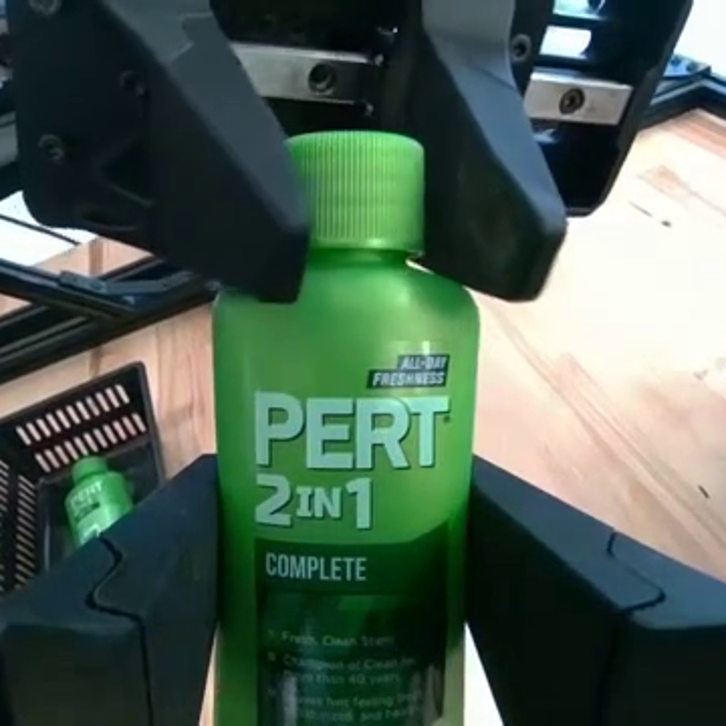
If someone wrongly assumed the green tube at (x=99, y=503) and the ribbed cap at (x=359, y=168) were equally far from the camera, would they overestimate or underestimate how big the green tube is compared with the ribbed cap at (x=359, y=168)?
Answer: Underestimate
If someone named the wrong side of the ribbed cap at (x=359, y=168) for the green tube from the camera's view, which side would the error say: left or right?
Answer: Right
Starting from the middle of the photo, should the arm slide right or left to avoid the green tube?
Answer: Right
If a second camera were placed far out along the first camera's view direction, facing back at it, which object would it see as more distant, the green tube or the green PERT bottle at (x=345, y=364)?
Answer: The green PERT bottle
